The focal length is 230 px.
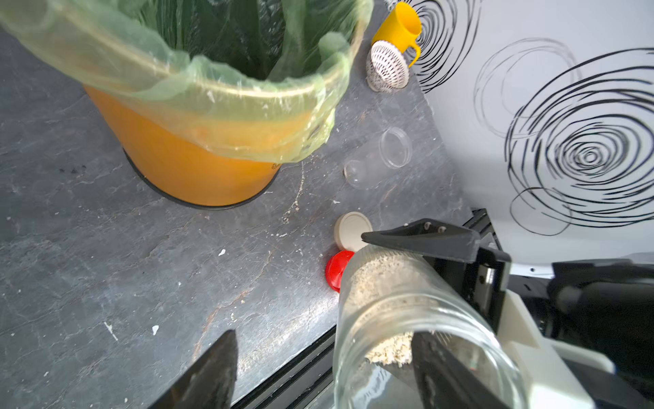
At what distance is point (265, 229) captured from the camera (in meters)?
0.383

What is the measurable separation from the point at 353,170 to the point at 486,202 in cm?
46.4

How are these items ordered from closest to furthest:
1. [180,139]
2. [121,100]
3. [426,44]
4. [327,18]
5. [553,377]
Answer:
[553,377], [121,100], [180,139], [327,18], [426,44]

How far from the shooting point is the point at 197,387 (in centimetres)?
6.5

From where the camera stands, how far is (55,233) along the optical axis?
27.1 centimetres

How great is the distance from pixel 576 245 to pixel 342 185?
0.588 metres

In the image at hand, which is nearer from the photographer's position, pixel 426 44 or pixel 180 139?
pixel 180 139

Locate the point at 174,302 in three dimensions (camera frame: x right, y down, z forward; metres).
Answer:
(-0.203, 0.121, 0.309)

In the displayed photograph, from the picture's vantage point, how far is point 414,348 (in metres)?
0.091

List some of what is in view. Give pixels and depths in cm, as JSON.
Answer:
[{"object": "cream lid", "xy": [350, 230], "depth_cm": 43.8}]

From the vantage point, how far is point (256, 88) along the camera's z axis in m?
0.126

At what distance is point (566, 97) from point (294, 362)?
0.727 metres

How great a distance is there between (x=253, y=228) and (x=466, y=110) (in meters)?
0.644

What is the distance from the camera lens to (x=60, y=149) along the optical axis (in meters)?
0.288

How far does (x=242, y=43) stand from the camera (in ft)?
1.000

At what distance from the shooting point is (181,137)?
0.161 meters

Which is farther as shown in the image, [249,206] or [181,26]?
[249,206]

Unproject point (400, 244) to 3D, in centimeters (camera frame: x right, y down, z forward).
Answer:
(5.5, 2.5, 16.5)
